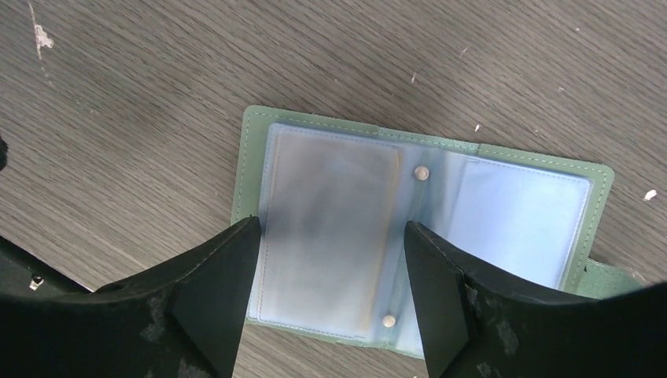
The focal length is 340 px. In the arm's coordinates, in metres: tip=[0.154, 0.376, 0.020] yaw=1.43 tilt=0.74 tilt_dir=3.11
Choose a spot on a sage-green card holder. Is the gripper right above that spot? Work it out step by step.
Sage-green card holder: pixel (339, 179)
Going straight down, the gripper lands at: (329, 226)
Error right in the image ≈ 0.004 m
Error up in the image ≈ 0.021 m
Image right, in the arm's axes = (cos(yaw), sin(yaw)) = (cos(1.43), sin(1.43)) = (0.140, 0.990)
Image up, in the arm's axes = (-sin(yaw), cos(yaw)) = (-0.990, 0.140)
Move = error right × image right + error up × image up = 0.004 × (0.140, 0.990) + 0.021 × (-0.990, 0.140) = (-0.020, 0.007) m
Target = tip + move = (0.154, 0.376) + (-0.020, 0.007) = (0.134, 0.383) m
Length of the move = √((-0.020)² + 0.007²) = 0.021 m
Lined up (within 0.02 m)? 0.021 ≥ 0.02, so no
